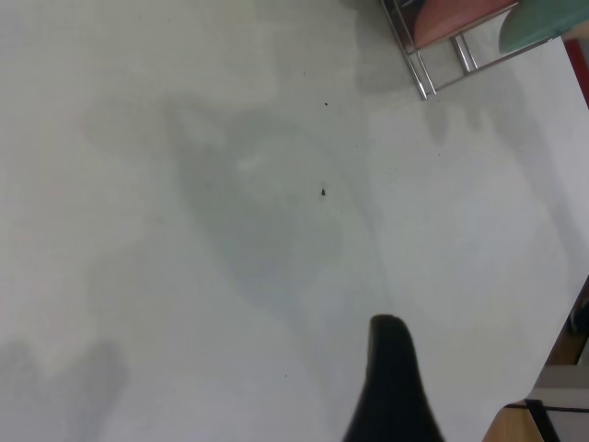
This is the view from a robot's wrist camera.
Estimate the real-world distance between point 287,142 and point 476,70. Use meters. Tell me briefly.
I'd say 0.250 meters.
Estimate the real-world distance between point 506,376 and point 212,361. Use meters. Tell me briefly.
I'd say 0.297 meters.
Estimate the real-world distance between point 5,241 and point 329,366. Use meters. Tell me briefly.
I'd say 0.193 meters.
Quick sanity check: point 212,361 more than 0.5 meters out from the camera? Return a boolean.
false
